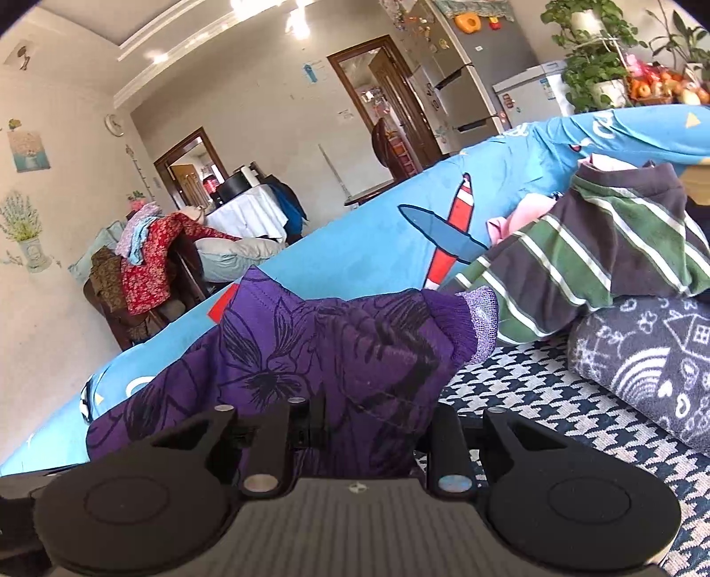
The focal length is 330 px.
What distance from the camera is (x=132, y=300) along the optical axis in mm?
1190

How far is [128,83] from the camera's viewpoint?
6.328 feet

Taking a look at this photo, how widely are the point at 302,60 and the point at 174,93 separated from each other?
1632 millimetres

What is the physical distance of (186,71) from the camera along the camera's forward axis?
2308mm

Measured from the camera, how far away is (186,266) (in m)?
1.205

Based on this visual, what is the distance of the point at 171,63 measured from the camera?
196.9cm

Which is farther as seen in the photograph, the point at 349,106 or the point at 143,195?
the point at 349,106

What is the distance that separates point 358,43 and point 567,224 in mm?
4311

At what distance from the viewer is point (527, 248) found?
9.94 inches

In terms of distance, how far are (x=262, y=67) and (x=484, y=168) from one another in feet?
13.108

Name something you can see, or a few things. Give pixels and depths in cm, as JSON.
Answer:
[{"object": "houndstooth bed cover", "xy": [554, 400], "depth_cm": 22.5}]

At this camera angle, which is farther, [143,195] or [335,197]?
[335,197]

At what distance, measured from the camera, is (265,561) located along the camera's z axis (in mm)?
37

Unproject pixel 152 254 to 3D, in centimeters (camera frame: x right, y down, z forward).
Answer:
(-75.3, -20.0, 104.4)

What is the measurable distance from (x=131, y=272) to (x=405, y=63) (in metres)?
3.901

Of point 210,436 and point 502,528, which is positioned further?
point 210,436

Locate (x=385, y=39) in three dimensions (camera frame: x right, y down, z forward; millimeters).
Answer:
(362, -3372, 3122)

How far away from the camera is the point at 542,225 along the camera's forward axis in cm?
24.6
